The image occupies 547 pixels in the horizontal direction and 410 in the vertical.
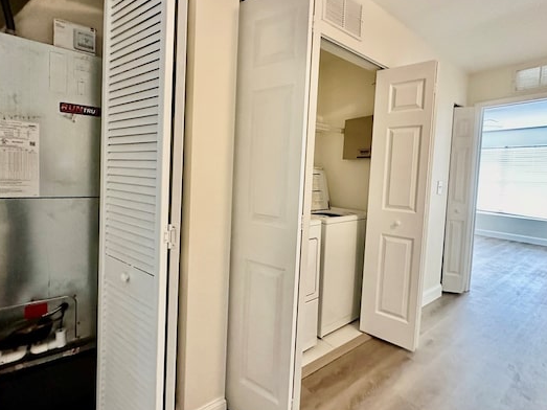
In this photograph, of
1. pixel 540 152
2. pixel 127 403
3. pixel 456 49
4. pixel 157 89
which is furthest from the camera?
pixel 540 152

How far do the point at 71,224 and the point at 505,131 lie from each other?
858 cm

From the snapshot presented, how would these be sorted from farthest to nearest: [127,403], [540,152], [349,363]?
[540,152], [349,363], [127,403]

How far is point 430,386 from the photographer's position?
2.07 meters

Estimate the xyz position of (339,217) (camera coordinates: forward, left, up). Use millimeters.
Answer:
(2536, -516, -89)

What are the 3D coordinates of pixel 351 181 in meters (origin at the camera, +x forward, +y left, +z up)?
(3.05, -0.74, 0.23)

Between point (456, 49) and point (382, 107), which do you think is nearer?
point (382, 107)

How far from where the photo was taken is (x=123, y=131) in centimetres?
121

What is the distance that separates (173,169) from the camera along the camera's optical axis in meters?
1.07

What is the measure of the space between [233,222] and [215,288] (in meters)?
0.33

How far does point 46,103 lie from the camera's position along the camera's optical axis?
1342 millimetres

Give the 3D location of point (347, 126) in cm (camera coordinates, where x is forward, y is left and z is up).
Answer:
(299, -70, 76)

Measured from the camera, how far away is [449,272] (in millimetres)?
3744

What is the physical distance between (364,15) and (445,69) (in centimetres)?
155

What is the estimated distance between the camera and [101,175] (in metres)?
1.35

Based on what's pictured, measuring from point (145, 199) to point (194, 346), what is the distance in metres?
0.76

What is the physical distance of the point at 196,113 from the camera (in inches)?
53.4

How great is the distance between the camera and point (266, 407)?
59.9 inches

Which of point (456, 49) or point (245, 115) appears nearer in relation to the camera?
point (245, 115)

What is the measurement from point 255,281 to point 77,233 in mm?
909

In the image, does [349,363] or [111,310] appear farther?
[349,363]

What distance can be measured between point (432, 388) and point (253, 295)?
136cm

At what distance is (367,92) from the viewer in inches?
114
